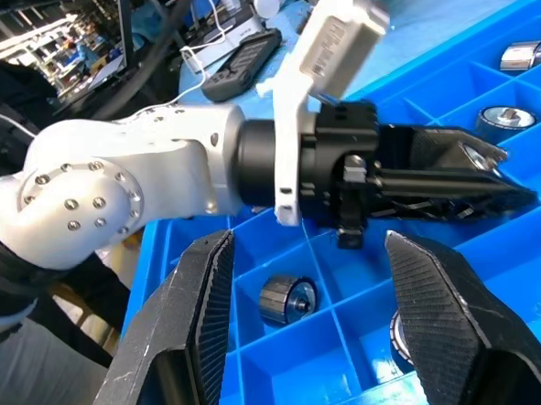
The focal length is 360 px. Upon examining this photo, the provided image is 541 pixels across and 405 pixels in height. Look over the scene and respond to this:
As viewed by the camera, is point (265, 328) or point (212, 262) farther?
point (265, 328)

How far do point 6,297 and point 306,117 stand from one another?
18.4cm

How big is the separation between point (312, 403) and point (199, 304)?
137 mm

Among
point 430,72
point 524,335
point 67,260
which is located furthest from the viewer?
point 430,72

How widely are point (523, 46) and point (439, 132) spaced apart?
12.8 cm

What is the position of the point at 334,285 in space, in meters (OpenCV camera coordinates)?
(0.037, 0.048, 0.206)

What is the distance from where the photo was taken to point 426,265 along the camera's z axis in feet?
0.268

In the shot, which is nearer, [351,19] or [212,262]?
[212,262]

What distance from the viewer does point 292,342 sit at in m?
0.186

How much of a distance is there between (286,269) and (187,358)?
0.529 ft

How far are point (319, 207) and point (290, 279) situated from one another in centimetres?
4.7

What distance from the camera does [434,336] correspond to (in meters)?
0.076

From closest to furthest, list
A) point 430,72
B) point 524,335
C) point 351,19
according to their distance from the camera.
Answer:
point 524,335, point 351,19, point 430,72

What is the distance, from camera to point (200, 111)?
18.0 cm

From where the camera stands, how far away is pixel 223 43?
0.835 metres

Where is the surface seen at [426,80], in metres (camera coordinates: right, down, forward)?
(0.116, -0.091, 0.268)

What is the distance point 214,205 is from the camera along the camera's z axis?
186 millimetres

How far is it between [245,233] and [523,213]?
0.162 metres

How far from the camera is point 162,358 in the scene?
0.060m

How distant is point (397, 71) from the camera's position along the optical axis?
0.882ft

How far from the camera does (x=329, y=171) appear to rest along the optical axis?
160 millimetres

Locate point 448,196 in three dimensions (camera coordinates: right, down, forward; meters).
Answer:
(0.079, -0.003, 0.159)

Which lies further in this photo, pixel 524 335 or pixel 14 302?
pixel 14 302
